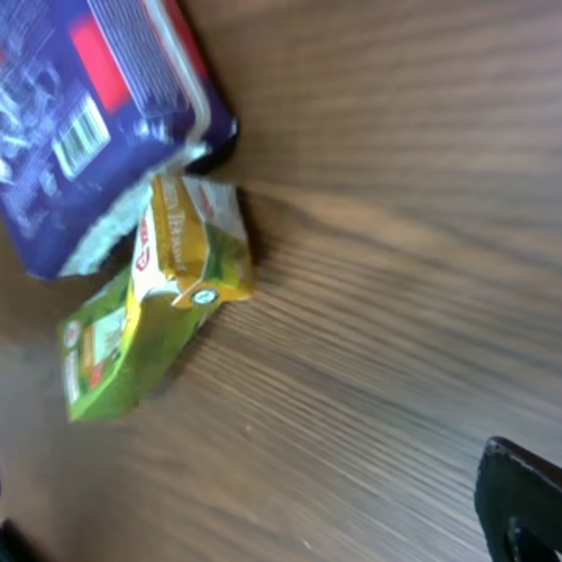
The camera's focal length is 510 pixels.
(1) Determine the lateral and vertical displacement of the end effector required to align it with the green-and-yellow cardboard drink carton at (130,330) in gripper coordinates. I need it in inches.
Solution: Left: 1.6 inches, down: 1.2 inches
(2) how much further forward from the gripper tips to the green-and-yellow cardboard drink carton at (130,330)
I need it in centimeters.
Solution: 10.0 centimeters
